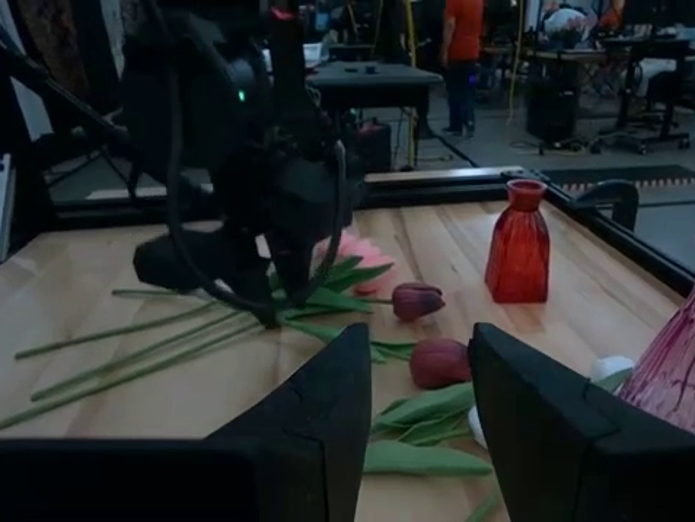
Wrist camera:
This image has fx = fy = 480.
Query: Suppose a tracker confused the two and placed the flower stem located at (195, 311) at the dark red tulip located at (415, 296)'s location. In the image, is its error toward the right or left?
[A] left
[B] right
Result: B
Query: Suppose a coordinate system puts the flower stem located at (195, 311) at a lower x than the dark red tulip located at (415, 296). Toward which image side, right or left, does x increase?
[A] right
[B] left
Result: A
